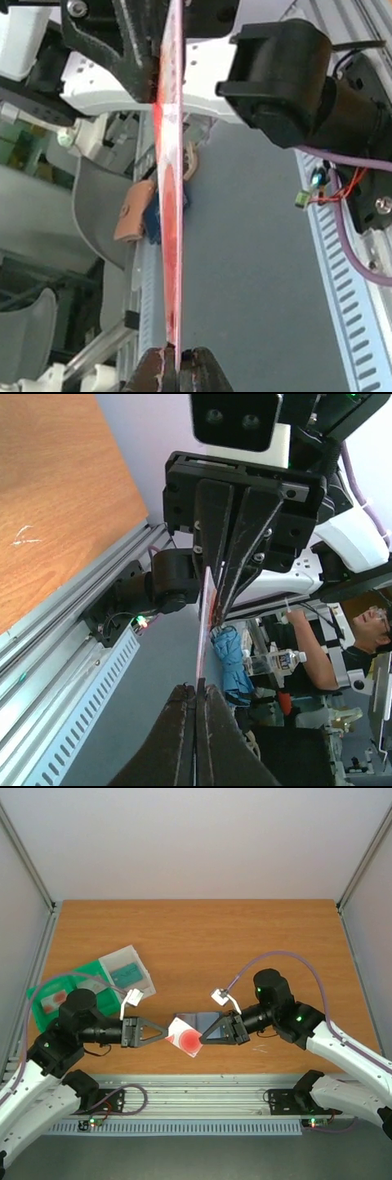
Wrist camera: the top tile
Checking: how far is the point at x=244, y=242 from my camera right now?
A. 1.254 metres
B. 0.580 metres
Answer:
B.
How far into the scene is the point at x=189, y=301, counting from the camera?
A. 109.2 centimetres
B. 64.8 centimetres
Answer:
B.
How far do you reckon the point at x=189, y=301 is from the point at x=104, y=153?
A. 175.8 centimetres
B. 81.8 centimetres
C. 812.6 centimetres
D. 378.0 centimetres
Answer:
B.
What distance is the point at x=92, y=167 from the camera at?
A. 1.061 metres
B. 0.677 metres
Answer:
A.
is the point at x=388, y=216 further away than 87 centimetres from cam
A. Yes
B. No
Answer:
B.
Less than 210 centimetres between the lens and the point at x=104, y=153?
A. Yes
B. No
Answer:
A.
